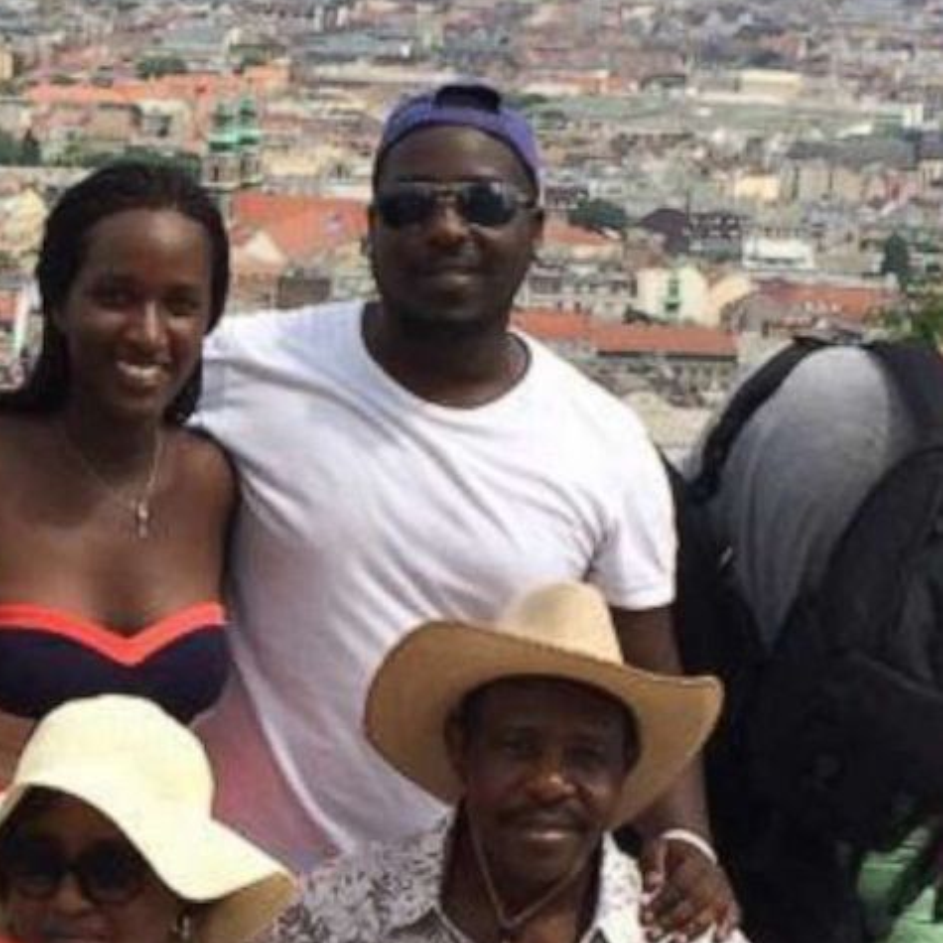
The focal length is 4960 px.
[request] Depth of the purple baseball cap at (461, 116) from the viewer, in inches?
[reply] Close to 174.5 in.
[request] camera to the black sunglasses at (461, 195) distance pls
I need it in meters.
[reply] 4.392 m from the camera.
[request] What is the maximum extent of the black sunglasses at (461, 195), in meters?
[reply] Approximately 0.143 m.
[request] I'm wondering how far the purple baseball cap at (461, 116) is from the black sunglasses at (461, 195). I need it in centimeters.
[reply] About 8.7 cm apart.
